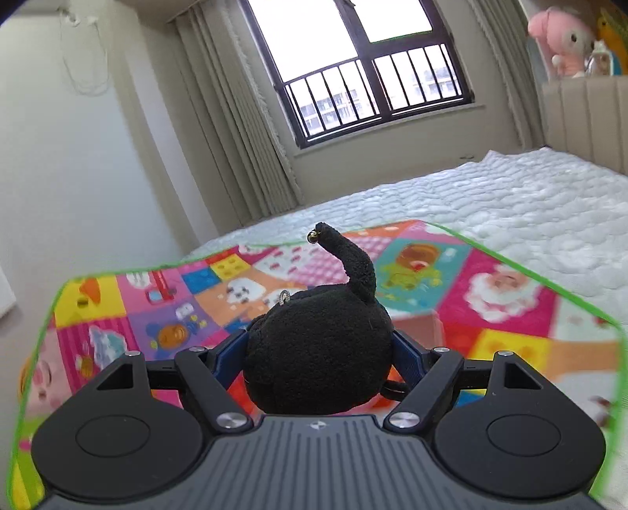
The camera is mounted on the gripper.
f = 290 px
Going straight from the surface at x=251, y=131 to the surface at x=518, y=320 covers 207.8 cm.
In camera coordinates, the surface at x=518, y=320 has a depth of 31.8 cm.
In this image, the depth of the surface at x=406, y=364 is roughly 10.5 cm.
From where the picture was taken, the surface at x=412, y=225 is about 68.6 cm away.
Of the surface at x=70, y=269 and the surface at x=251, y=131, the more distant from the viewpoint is the surface at x=251, y=131.
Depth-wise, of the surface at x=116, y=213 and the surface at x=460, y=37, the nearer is the surface at x=116, y=213.
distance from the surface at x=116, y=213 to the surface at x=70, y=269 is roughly 39.0 cm
